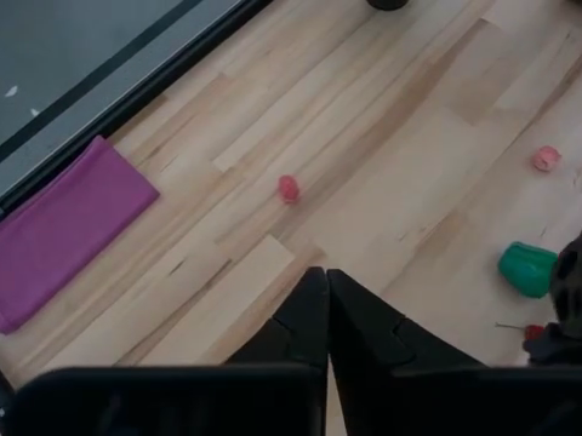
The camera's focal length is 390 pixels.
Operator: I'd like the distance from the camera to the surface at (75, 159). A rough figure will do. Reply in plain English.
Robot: In this image, the depth of the surface at (75, 159) is roughly 49 cm.
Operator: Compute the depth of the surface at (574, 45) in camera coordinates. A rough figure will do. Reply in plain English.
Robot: The surface at (574, 45) has a depth from the camera of 52 cm.
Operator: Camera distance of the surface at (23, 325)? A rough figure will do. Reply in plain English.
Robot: From the lens, the surface at (23, 325) is about 43 cm away.
